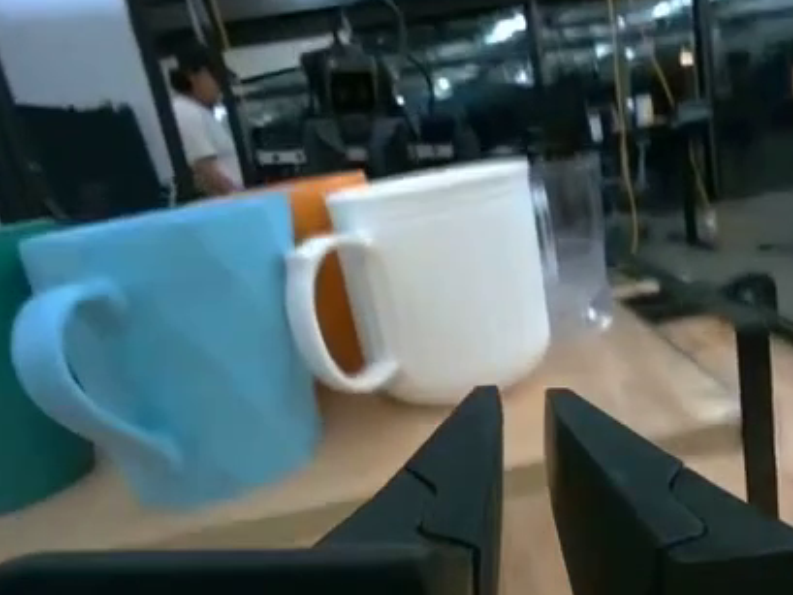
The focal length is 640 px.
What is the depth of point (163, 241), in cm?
18.8
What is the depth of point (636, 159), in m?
4.636
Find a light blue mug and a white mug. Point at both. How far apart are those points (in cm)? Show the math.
Light blue mug: pixel (156, 357), depth ≈ 19.5 cm
White mug: pixel (435, 229), depth ≈ 23.0 cm
Gap across the image ≈ 9.4 cm
Depth gap = 23.0 - 19.5 = 3.5 cm
Distance = sqrt(gap across the image^2 + depth gap^2) = sqrt(9.4^2 + 3.5^2) = 10.0 cm
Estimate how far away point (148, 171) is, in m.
1.865
